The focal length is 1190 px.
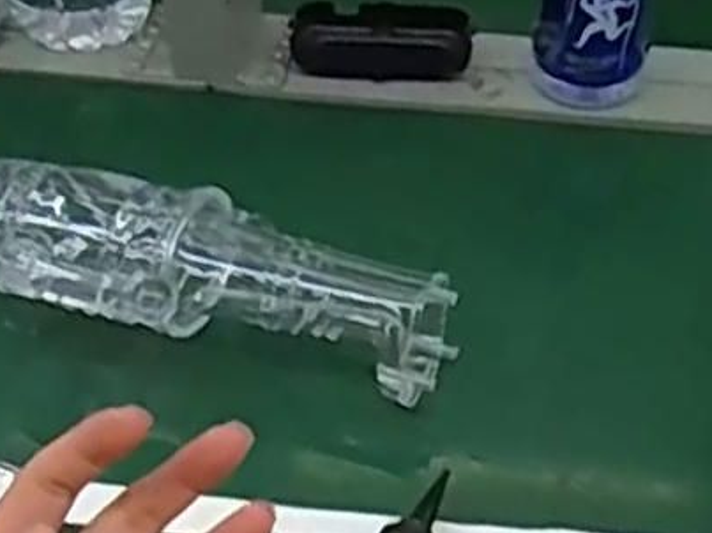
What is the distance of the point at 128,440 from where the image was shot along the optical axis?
0.335 metres

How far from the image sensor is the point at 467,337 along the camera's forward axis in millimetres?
719

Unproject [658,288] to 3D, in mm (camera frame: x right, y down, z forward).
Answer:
(173, 13, 676)

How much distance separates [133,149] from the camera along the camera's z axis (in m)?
0.789

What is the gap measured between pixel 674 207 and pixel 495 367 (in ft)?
0.459

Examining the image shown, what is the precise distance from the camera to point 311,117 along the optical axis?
780 mm

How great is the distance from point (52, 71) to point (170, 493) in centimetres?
47.5

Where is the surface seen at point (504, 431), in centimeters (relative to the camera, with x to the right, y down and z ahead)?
(8.5, 9.5, 67.9)

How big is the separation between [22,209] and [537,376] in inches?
12.05

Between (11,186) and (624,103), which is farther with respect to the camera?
(624,103)

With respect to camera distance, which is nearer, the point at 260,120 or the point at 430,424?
the point at 430,424

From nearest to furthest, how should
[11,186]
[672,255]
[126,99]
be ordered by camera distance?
[11,186]
[672,255]
[126,99]

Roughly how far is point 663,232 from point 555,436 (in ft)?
0.439

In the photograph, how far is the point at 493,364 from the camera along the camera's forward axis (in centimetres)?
70.6

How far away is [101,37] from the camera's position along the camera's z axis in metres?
0.763

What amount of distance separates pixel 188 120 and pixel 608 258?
11.37 inches

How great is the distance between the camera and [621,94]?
0.719m

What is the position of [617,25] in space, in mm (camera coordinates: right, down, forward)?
(149, -137, 677)

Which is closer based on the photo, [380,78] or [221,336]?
[221,336]

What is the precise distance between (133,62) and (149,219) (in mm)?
231

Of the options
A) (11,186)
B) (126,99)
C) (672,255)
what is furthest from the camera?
(126,99)

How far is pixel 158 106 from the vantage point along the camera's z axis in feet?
2.556

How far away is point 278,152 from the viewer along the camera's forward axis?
790 millimetres
